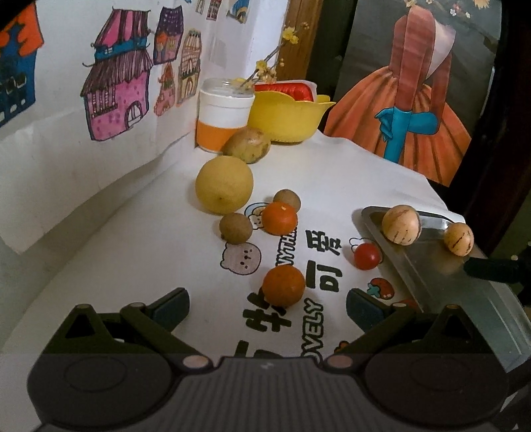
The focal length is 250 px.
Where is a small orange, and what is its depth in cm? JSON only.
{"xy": [284, 282], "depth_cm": 16.1}
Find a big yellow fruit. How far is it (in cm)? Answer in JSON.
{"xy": [224, 182], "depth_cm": 21.1}
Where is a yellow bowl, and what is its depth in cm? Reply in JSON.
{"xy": [286, 119], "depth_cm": 38.4}
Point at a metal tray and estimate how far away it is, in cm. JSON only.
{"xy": [434, 276], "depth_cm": 22.4}
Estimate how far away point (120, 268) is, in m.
0.161
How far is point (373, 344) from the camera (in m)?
0.066
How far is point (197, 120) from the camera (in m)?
0.347
